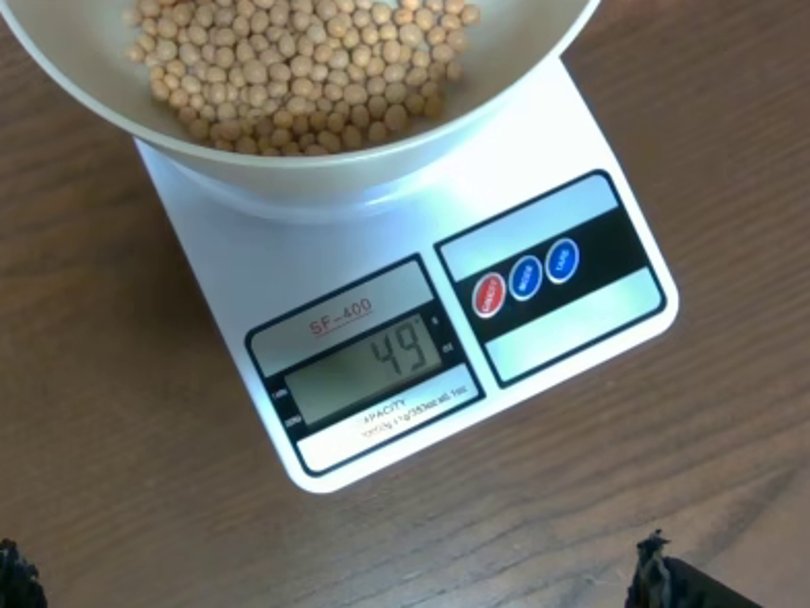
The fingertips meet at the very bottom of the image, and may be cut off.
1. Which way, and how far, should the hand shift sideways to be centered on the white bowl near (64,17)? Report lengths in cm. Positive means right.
-7.8
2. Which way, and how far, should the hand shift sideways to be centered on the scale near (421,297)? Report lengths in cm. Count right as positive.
+3.0
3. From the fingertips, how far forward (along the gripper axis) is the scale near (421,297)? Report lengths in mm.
147
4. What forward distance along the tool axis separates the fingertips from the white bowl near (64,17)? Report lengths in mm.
144
